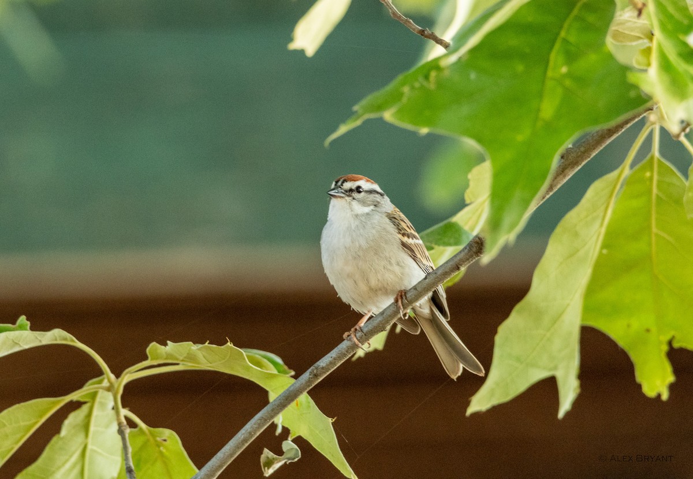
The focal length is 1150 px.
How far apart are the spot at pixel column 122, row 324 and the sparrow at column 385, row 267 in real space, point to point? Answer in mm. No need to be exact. roughly 157 millimetres
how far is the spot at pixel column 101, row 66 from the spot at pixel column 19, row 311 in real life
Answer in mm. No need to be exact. I get 198 millimetres.
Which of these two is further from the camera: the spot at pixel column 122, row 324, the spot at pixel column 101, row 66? The more distant is the spot at pixel column 101, row 66.
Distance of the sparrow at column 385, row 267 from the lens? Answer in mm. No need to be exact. 624 millimetres, roughly.
